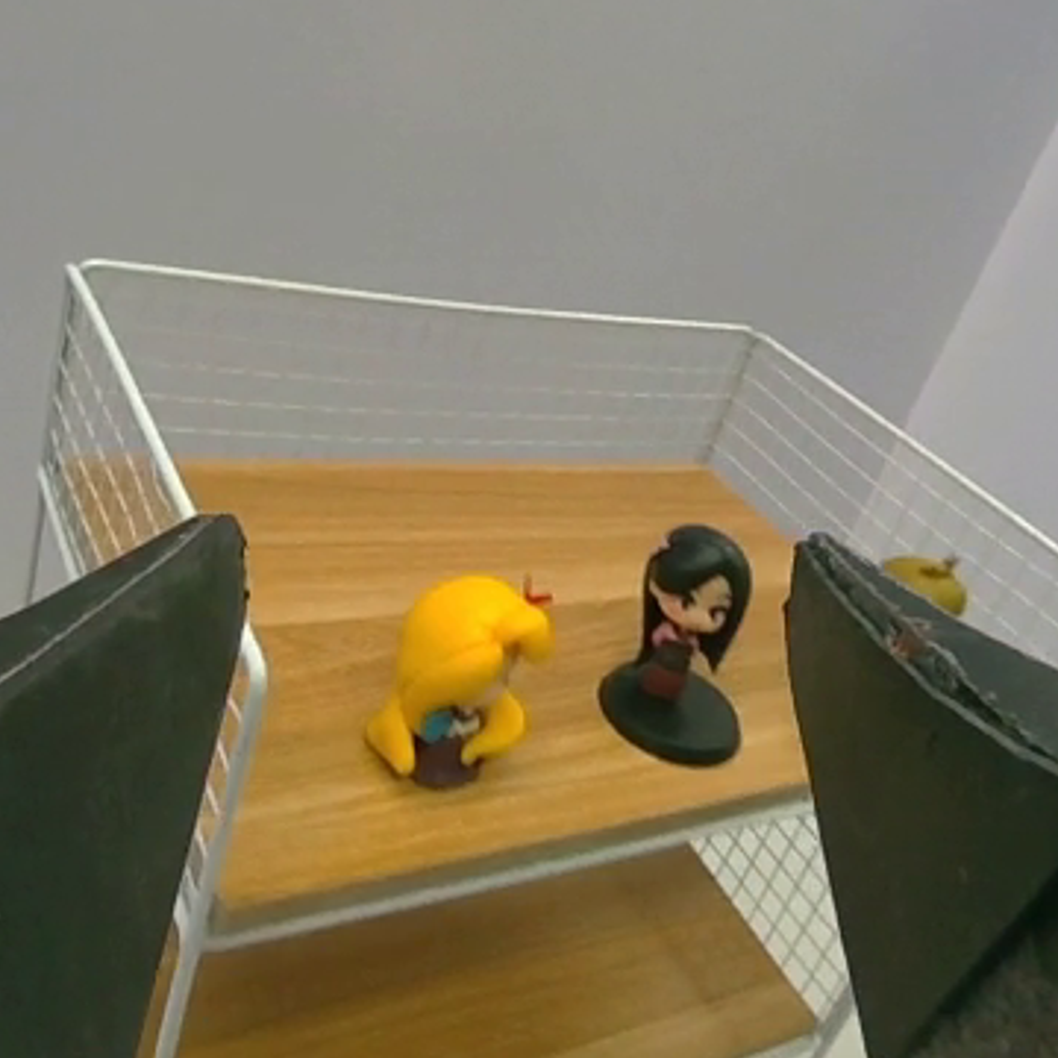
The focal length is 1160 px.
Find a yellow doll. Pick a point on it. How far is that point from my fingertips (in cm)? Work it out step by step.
Where the fingertips would meet: pixel (510, 552), depth ~ 14.9 cm
Yellow doll: pixel (454, 712), depth ~ 29.7 cm
Ahead = object depth - fingertip depth = 29.7 - 14.9 = 14.8 cm
Right of the fingertips ~ -1.9 cm
Down from the fingertips ~ 5.8 cm
Distance = sqrt(ahead**2 + right**2 + down**2) = sqrt(14.8**2 + (-1.9)**2 + 5.8**2) = 16.0 cm
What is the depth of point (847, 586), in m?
0.120
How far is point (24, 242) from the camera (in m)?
0.552
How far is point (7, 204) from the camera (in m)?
0.538
